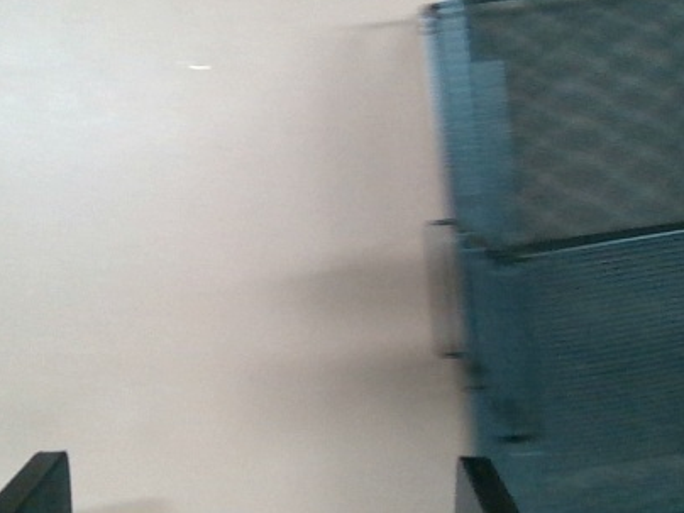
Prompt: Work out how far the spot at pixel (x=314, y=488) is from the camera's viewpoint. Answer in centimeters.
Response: Approx. 44.7 cm.

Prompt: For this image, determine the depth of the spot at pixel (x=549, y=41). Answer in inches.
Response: Approx. 16.3 in.

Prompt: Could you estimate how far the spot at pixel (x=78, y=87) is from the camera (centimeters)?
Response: Approx. 39.7 cm.

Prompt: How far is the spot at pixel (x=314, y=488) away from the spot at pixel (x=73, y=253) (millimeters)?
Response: Approx. 223 mm.

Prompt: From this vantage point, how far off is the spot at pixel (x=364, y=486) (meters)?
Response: Approx. 0.450 m.

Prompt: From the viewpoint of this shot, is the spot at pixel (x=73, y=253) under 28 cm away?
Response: No.

